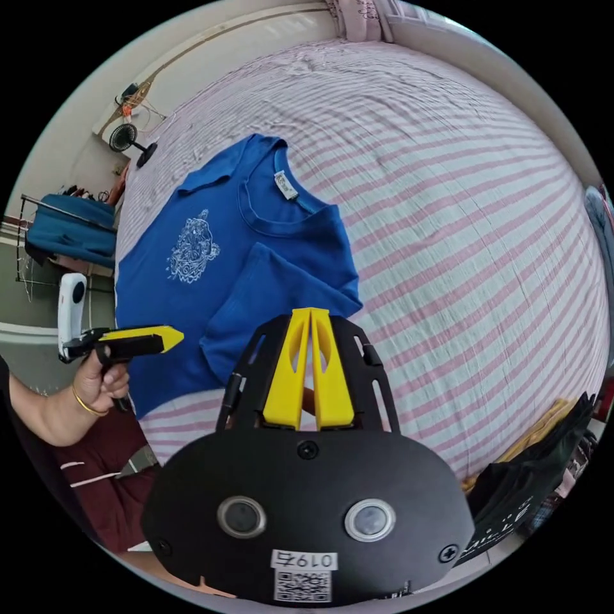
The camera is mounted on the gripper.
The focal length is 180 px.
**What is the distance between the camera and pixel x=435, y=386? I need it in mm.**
approx. 221 mm

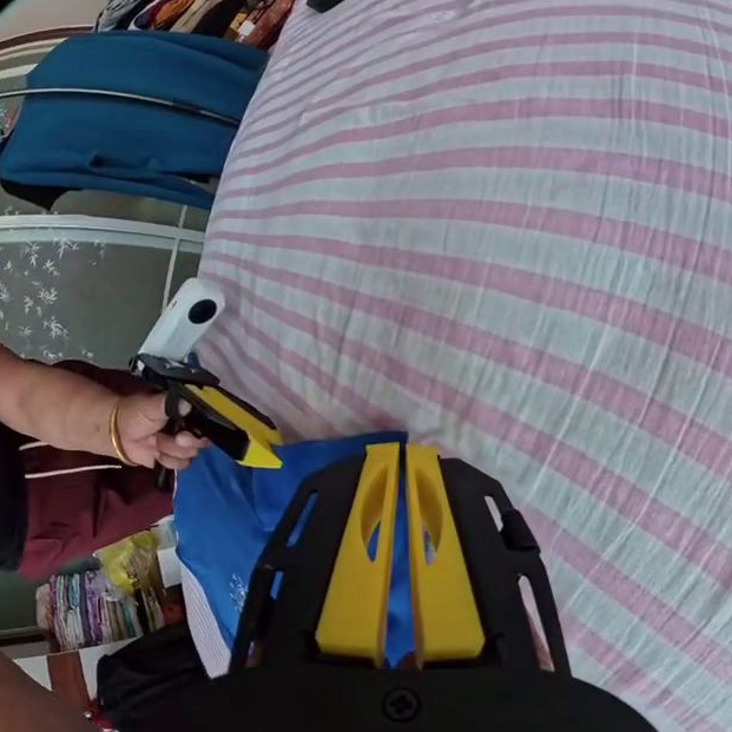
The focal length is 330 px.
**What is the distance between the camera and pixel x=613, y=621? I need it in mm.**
approx. 115 mm

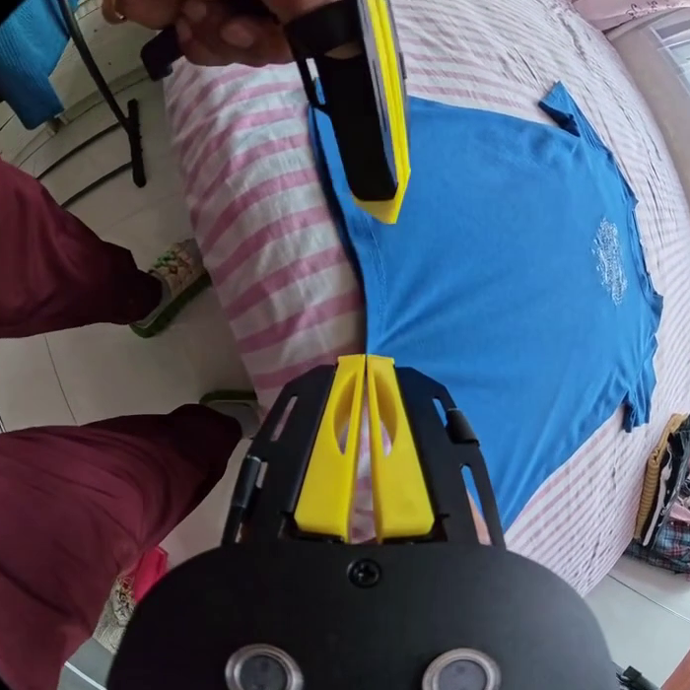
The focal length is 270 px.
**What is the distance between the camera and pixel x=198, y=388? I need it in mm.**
approx. 1156 mm

